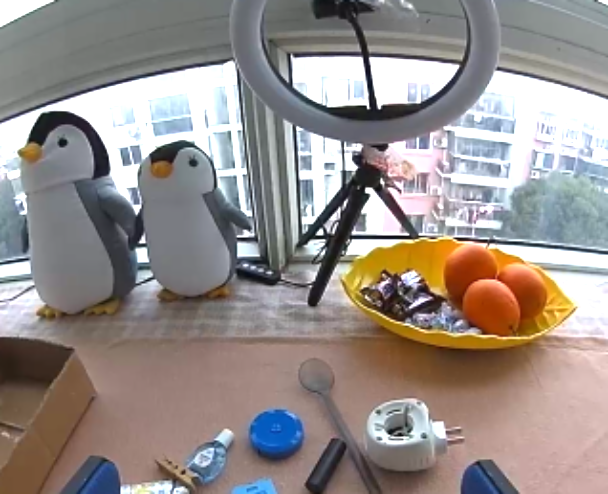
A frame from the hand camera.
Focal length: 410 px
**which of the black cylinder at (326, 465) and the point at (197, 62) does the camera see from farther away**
It's the point at (197, 62).

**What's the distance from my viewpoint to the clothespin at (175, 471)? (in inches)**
Around 11.6 inches.

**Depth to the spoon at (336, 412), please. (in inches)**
About 14.4 inches from the camera.

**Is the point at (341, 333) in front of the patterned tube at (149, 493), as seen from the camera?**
No.

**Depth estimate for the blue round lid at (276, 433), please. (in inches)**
The camera is 13.3 inches from the blue round lid at (276, 433).

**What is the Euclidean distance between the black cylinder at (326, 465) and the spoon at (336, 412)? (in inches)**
2.7 inches

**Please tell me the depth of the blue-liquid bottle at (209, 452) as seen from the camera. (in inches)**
It's about 12.4 inches away.

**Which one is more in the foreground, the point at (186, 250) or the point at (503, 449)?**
Going with the point at (503, 449).

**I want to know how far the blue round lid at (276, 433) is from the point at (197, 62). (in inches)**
That's roughly 18.8 inches.

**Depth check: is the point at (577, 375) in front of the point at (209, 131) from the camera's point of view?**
Yes.

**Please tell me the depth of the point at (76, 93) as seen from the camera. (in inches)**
Depth: 20.8 inches.

